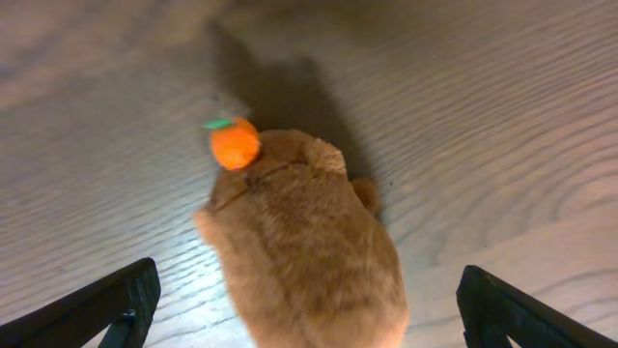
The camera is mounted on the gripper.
What is the depth value of pixel <586, 231>? [inches] Tell me briefly. Answer: Close to 8 inches.
Roughly how much farther back than pixel <308, 145> is pixel <207, 287>? [inches] Answer in a sentence. Answer: I'd say 2 inches.
Which one is more distant from the lens: pixel <19, 180> or pixel <526, 180>? Answer in a sentence. Answer: The farther one is pixel <526, 180>.
What's the distance to pixel <87, 209> from the camera position? [inches] Tell me briefly. Answer: Looks like 7 inches.
